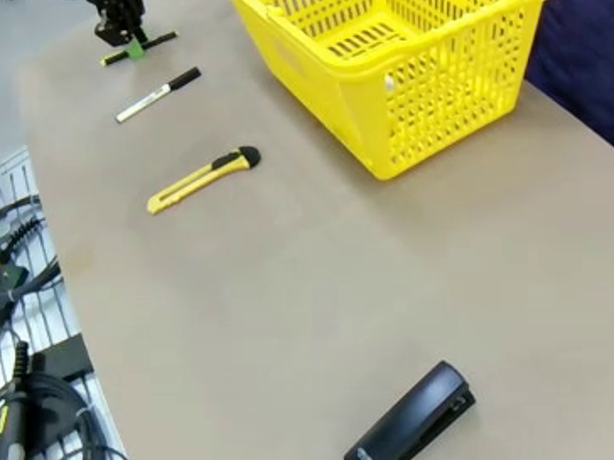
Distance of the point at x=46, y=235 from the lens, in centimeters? 94.8
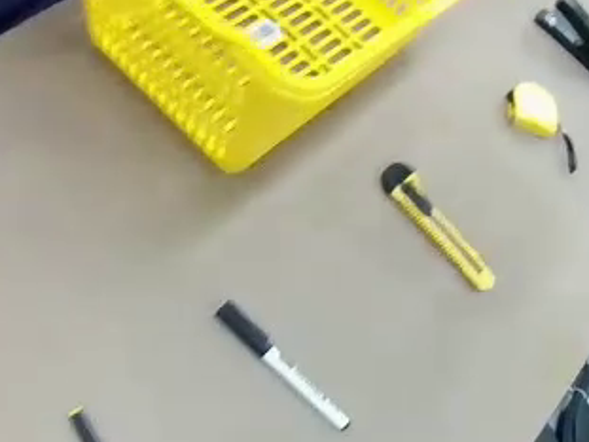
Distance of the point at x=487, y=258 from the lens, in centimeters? 64.6
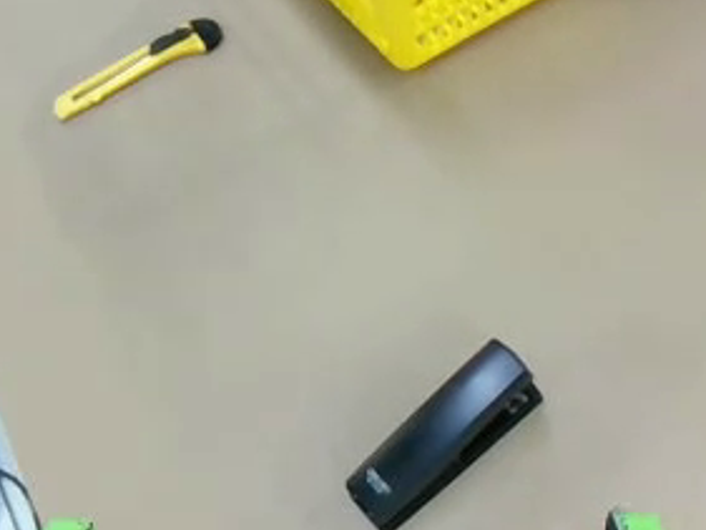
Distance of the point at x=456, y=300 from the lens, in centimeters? 55.2
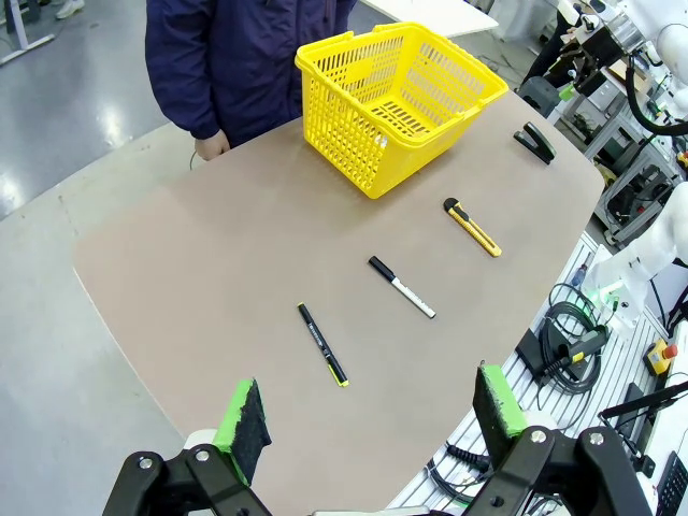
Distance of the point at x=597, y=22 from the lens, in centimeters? 48.3
